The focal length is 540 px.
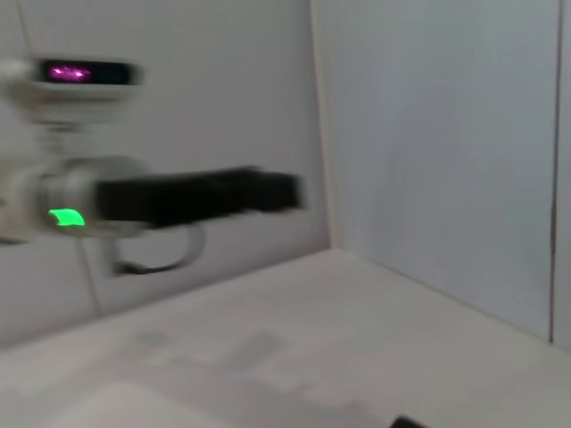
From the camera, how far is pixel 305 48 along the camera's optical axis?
2.793 ft

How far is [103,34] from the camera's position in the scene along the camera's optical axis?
71.8 centimetres

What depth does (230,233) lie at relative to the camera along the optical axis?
0.878 m

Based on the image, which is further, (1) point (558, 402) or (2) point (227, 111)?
(2) point (227, 111)

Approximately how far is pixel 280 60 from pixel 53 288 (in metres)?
0.475

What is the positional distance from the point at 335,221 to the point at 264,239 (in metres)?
0.123

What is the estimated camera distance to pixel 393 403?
0.504 metres

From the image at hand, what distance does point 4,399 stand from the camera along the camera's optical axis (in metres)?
0.592

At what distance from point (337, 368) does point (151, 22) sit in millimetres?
518

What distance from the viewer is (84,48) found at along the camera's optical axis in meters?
0.711

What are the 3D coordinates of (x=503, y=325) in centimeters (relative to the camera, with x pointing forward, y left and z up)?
(61.0, -23.7, -12.4)

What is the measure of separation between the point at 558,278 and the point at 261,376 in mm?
320

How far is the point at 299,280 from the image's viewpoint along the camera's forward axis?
79.4 cm

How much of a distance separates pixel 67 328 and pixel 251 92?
1.419ft

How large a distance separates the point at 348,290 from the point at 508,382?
0.869 feet

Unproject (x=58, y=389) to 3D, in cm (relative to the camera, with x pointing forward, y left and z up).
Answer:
(59.7, 25.5, -19.1)

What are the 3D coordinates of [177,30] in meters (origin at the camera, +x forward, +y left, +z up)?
(0.763, 0.160, 0.259)

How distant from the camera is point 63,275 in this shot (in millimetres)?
769

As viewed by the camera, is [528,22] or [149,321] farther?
[149,321]

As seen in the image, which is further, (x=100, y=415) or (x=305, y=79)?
(x=305, y=79)

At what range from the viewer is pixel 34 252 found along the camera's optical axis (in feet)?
2.443
